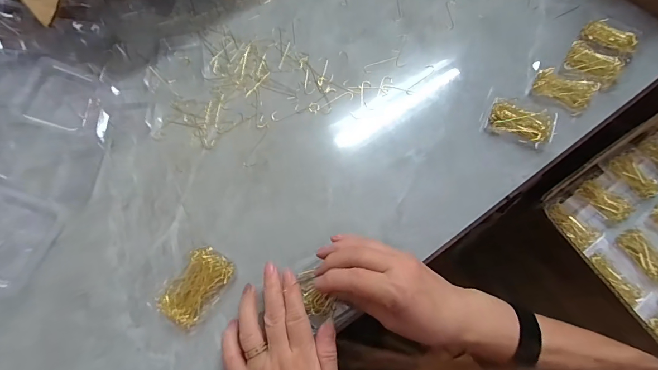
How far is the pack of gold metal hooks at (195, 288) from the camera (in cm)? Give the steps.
Edges: (221, 253), (170, 321)
Physical size ≈ 8.5 cm
Size in pixels = √((221 - 170)² + (321 - 253)²) = 85 px
Focal length ≈ 350 px
Distance = focal length × physical size / size in pixels = 350 × 8.5 / 85 = 35.0 cm
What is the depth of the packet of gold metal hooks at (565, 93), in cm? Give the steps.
Edges: (535, 75), (591, 100)
Physical size ≈ 8.2 cm
Size in pixels = √((591 - 535)² + (100 - 75)²) = 61 px
Distance = focal length × physical size / size in pixels = 350 × 8.2 / 61 = 47.0 cm
